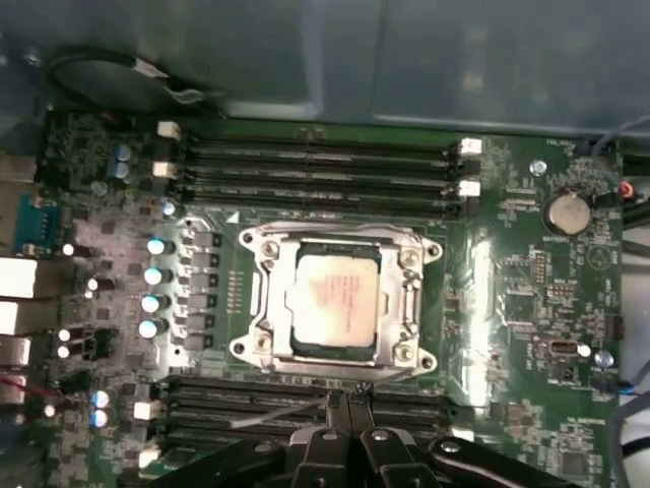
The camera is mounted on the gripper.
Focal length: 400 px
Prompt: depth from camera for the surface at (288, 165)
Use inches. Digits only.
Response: 8.2

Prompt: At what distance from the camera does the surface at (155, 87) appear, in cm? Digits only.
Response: 18.9

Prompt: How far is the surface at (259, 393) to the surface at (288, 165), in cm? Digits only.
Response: 11.7

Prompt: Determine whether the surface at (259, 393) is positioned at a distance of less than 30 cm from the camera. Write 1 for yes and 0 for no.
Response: 1

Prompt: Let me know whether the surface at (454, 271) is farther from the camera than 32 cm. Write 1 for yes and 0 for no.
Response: 0

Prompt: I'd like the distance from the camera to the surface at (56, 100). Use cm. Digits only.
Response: 19.7

